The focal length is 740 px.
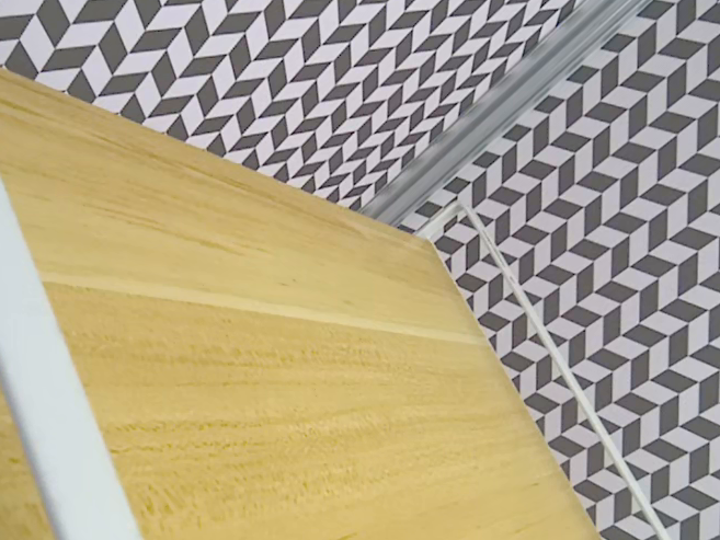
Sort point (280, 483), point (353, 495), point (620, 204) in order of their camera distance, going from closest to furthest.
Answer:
point (280, 483)
point (353, 495)
point (620, 204)

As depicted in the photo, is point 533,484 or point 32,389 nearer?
point 32,389

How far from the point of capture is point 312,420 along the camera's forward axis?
0.187 meters

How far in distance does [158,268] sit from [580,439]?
2.329ft

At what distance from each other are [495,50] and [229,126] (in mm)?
295

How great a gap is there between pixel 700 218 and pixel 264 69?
0.439 m

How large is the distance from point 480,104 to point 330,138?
0.191m

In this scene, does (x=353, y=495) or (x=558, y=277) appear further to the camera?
(x=558, y=277)

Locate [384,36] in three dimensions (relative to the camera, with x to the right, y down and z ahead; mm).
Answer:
(15, -183, 680)

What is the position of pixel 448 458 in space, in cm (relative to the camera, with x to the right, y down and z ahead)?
(2.8, 5.9, 24.2)

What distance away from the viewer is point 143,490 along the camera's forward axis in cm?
12.5

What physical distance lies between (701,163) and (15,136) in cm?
73.8

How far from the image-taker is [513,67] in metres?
0.840

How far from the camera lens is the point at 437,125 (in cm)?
84.9

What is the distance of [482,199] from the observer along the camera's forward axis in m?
0.867

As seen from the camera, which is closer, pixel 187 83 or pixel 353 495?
pixel 353 495

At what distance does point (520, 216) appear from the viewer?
2.780ft

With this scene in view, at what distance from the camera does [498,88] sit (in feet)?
2.790

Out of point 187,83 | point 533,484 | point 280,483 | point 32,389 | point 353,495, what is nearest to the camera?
point 32,389

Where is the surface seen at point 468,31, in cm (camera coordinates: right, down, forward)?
(9.3, -20.1, 74.5)

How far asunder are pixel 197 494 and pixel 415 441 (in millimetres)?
106

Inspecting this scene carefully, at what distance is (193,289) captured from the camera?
177mm

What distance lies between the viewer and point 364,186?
0.857 m
